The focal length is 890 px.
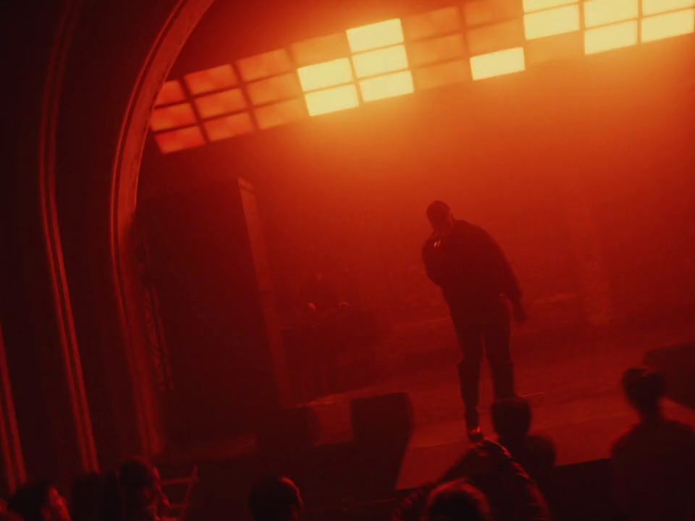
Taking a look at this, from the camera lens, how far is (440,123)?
11141 millimetres

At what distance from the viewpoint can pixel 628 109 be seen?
10945 millimetres

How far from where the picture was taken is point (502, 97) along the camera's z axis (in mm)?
11000

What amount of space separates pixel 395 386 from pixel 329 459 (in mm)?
3737

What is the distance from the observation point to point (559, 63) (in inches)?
418

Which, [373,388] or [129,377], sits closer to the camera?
[129,377]

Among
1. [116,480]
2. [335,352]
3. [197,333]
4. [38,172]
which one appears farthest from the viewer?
[335,352]

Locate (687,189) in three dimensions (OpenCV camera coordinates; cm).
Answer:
(419, -87, 1102)

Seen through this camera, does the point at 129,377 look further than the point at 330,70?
No

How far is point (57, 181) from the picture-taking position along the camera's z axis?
678 centimetres

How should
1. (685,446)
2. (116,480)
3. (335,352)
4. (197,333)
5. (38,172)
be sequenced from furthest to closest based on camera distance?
(335,352)
(197,333)
(38,172)
(116,480)
(685,446)

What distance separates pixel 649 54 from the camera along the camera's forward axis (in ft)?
34.9

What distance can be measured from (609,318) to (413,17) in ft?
14.6

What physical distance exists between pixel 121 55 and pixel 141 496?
148 inches

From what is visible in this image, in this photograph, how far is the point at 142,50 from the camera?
6668 millimetres

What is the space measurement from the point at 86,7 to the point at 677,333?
7.13 metres

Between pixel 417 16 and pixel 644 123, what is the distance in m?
3.28

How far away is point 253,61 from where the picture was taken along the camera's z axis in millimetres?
10031

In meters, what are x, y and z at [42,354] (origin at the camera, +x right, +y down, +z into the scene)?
(-2.14, 0.66, 6.27)

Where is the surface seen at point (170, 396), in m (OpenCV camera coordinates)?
(-1.56, 1.20, 7.88)

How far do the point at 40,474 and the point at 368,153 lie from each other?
20.7 ft

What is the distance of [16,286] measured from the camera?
6.30 meters

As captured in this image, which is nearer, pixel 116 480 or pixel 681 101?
pixel 116 480
